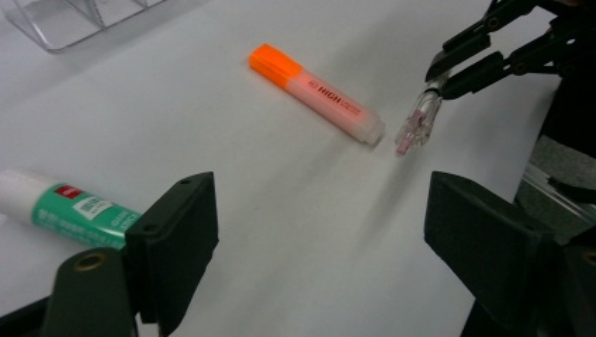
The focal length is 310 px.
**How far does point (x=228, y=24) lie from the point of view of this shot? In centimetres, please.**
27.4

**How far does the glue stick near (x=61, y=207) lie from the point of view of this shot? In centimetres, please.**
15.2

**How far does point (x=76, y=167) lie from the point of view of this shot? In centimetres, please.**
18.7

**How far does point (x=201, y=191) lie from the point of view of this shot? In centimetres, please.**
8.6

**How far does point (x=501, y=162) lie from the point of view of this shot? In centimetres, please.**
25.6

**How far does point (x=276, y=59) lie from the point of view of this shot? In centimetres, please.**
24.4

